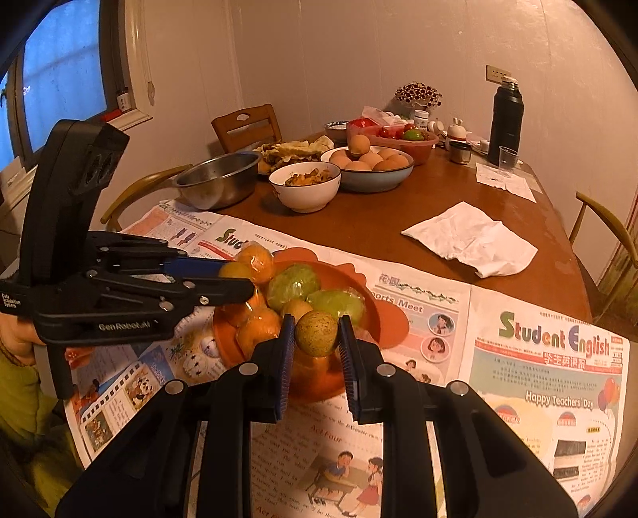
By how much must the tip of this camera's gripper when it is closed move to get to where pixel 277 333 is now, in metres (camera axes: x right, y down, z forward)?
(-0.030, 0.016, 0.046)

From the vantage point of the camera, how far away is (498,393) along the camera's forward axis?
140mm

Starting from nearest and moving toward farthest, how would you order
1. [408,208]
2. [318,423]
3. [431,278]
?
[318,423]
[431,278]
[408,208]

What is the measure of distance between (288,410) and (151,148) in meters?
1.20

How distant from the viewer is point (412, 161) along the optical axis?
0.41 meters

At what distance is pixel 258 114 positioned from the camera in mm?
1122

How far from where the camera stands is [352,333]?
4.12 inches

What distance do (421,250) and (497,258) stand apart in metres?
0.10

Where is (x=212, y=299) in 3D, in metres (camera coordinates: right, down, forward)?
(-0.063, 0.022, 0.139)

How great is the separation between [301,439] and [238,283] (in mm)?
121

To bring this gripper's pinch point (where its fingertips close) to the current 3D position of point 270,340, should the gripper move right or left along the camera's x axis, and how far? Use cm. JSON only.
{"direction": "left", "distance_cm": 2.1}

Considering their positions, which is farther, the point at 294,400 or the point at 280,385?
the point at 294,400

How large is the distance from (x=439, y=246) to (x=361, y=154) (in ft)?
0.84

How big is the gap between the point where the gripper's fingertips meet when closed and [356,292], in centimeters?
7.7

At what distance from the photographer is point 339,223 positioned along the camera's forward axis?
13.93 inches

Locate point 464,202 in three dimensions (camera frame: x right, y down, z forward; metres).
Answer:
(0.266, -0.109, 0.373)

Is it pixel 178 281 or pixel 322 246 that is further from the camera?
pixel 322 246

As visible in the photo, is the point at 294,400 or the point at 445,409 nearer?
the point at 445,409

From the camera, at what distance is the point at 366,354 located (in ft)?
0.30

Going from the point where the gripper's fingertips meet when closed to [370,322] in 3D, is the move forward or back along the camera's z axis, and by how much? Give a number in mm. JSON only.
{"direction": "forward", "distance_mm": 68}

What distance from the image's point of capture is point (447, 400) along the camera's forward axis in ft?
0.20

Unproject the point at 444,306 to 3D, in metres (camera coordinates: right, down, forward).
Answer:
(0.128, 0.044, 0.219)

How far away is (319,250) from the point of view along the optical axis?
302mm

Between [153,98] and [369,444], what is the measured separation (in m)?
1.32

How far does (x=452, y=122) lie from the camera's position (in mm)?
818

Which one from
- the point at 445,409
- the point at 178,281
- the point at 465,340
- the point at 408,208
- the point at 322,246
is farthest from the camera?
the point at 408,208

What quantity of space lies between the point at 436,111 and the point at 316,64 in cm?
61.8
